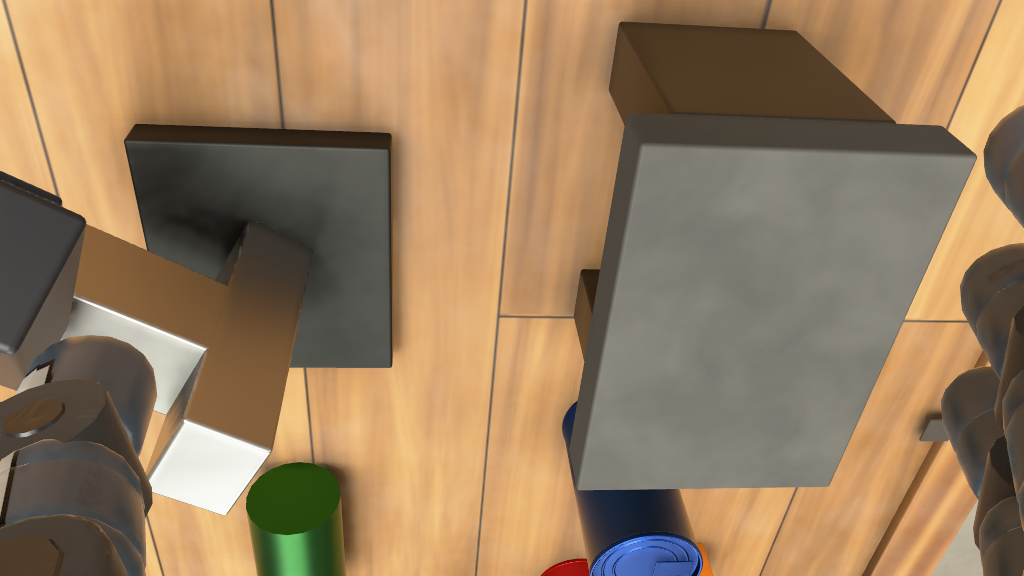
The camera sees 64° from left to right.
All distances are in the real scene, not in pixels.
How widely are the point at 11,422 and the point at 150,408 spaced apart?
0.023m

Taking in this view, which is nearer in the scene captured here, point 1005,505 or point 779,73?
point 1005,505

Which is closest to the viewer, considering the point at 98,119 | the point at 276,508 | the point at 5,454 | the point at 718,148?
the point at 5,454

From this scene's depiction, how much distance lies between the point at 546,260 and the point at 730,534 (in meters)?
0.340

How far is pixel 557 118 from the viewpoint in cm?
46.7

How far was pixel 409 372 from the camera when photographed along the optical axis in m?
0.570

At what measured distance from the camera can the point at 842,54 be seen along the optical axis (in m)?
0.459

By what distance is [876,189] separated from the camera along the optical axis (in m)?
0.335

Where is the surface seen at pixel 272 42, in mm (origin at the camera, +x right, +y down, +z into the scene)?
(-125, -128, 428)

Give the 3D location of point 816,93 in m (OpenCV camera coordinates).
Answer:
(0.138, -0.088, 0.371)

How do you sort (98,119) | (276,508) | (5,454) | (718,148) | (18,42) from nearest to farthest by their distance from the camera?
1. (5,454)
2. (718,148)
3. (18,42)
4. (98,119)
5. (276,508)

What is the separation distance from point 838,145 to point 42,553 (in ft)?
1.020

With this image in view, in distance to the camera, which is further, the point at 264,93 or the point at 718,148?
the point at 264,93

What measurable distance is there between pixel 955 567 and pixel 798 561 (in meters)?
1.752

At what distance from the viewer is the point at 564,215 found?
50.5 centimetres

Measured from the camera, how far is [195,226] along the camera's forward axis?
0.466 meters

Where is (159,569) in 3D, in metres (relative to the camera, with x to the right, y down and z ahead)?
(-0.289, 0.231, 0.672)

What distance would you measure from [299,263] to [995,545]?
0.399 meters

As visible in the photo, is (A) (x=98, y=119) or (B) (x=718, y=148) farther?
(A) (x=98, y=119)

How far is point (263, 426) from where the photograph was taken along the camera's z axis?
14.12 inches

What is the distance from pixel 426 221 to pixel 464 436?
0.619 feet

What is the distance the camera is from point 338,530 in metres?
0.595

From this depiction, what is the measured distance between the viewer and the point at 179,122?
45.0 centimetres
